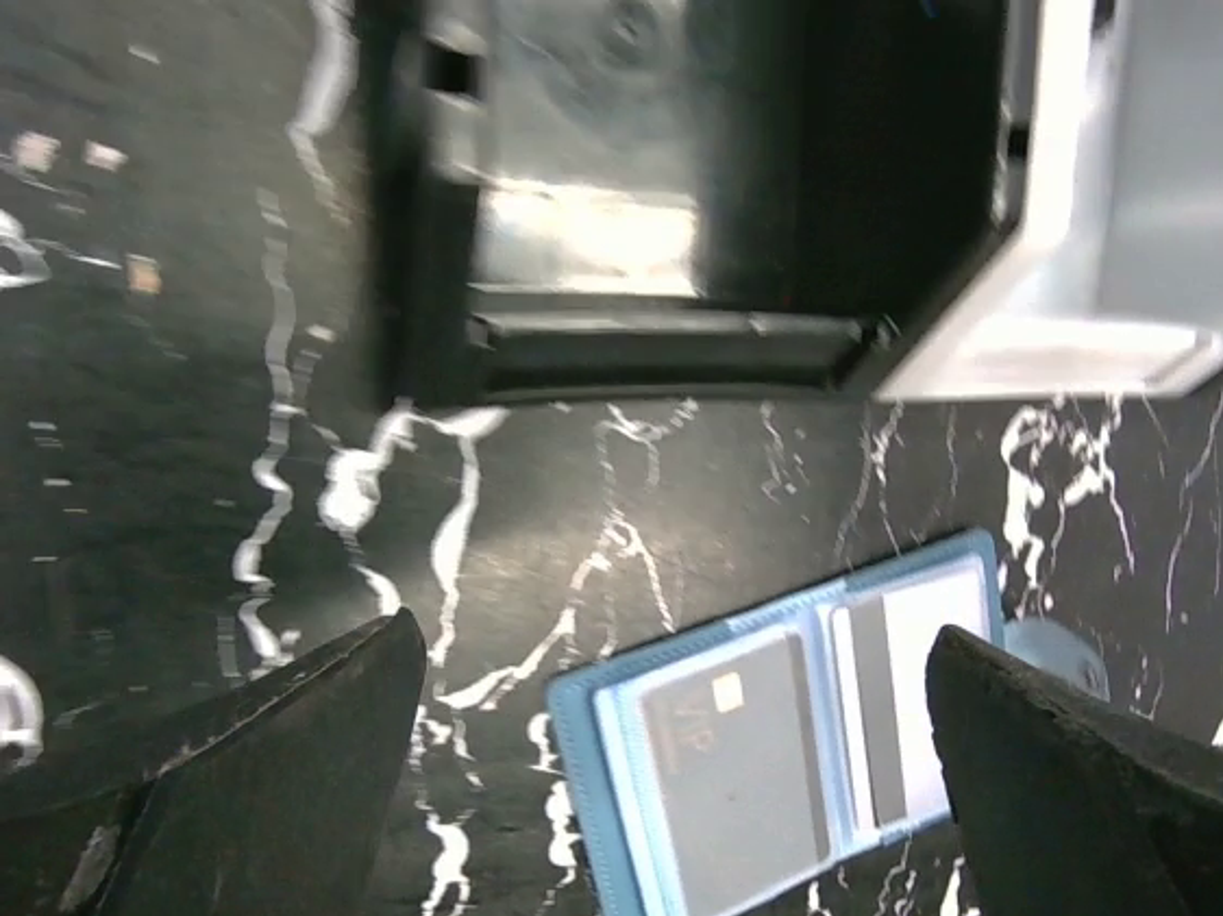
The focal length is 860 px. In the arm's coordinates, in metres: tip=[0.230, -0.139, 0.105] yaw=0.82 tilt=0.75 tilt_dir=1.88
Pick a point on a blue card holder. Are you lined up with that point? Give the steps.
Blue card holder: pixel (743, 751)
Where the gripper would land, going straight down: (533, 526)
Error right in the picture ~ 0.060 m
Error up in the picture ~ -0.074 m
Picture right, in the arm's axes = (cos(yaw), sin(yaw)) = (cos(0.82), sin(0.82)) = (0.682, 0.731)
Picture up, in the arm's axes = (-sin(yaw), cos(yaw)) = (-0.731, 0.682)
Move = error right * picture right + error up * picture up = 0.060 * (0.682, 0.731) + (-0.074) * (-0.731, 0.682) = (0.095, -0.007) m
Target = tip + move = (0.230, -0.139) + (0.095, -0.007) = (0.325, -0.146) m
Distance to move = sqrt(0.095**2 + (-0.007)**2) = 0.095 m
Lined up (within 0.02 m)? 0.095 >= 0.02, so no
